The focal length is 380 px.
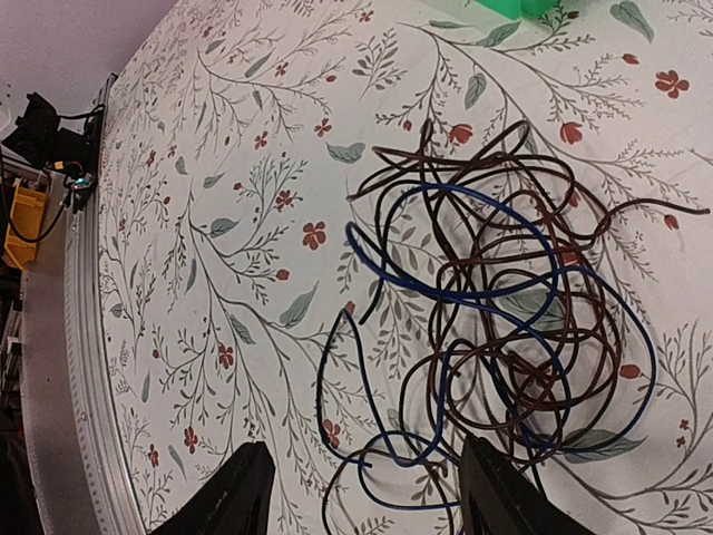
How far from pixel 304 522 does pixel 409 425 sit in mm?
87

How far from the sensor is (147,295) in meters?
0.291

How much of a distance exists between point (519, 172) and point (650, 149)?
6.2 centimetres

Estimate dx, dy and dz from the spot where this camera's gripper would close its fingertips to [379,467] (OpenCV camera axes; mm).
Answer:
(8, 41, 65)

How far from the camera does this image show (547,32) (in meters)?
0.156

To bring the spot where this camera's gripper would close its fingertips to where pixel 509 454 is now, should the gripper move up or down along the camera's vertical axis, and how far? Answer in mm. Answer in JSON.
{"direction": "down", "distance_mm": 23}

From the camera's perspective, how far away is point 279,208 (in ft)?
0.737

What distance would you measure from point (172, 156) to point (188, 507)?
33.1cm

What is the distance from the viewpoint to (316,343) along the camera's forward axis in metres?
0.190

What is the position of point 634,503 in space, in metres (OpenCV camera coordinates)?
(0.107, 0.092, 0.100)

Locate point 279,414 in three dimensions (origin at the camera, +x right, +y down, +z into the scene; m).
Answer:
(-0.043, 0.082, 0.194)

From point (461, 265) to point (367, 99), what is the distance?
0.117m

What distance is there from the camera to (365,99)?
8.17 inches

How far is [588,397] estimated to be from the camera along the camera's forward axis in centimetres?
11.9

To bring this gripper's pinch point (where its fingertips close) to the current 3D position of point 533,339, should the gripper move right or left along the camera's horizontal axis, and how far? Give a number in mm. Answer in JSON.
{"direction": "right", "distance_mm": 68}

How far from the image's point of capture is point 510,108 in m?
0.161

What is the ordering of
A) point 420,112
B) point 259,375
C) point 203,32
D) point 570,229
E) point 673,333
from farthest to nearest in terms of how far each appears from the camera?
point 203,32 → point 259,375 → point 420,112 → point 570,229 → point 673,333

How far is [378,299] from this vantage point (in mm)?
178

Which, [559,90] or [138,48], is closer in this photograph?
[559,90]

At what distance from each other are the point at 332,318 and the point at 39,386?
2.035ft

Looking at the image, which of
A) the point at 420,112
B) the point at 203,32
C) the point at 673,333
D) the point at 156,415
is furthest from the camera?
the point at 203,32

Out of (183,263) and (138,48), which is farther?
(138,48)

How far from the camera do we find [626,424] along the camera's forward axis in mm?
110

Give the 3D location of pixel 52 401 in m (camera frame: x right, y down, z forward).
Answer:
(-0.451, 0.202, 0.411)

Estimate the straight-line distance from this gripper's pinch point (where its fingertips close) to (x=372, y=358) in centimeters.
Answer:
8.0

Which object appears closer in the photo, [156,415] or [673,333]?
[673,333]

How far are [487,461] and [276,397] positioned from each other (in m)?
0.144
